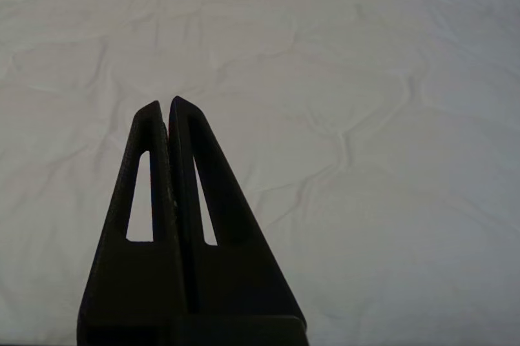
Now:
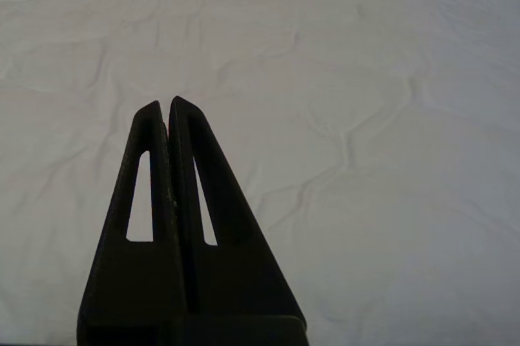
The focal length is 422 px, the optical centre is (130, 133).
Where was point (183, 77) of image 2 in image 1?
[182, 75]
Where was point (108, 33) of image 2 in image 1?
[108, 33]
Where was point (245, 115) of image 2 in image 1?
[245, 114]
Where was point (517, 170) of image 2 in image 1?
[515, 168]
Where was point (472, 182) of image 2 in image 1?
[470, 180]
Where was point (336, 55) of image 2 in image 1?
[335, 55]
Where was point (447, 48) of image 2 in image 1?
[446, 48]
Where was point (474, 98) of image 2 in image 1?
[472, 97]
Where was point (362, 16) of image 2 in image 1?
[361, 15]
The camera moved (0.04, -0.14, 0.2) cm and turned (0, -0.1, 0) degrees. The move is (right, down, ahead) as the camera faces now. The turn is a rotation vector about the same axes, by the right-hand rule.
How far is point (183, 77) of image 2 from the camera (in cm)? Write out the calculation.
Same point in image 1: (182, 75)
Lens distortion: small
Corrected for the turn = (182, 75) rotated by (0, 0.1, 0) degrees = (183, 75)
Parallax in y = 75 - 77 = -2 px, too small to triangulate
Depth by eye ~ 60.7 cm
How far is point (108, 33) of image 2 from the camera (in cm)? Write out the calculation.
Same point in image 1: (108, 33)
Lens distortion: small
Corrected for the turn = (108, 33) rotated by (0, 0.1, 0) degrees = (109, 33)
Parallax in x = 109 - 108 = 1 px, too small to triangulate
Depth by eye ~ 69.0 cm
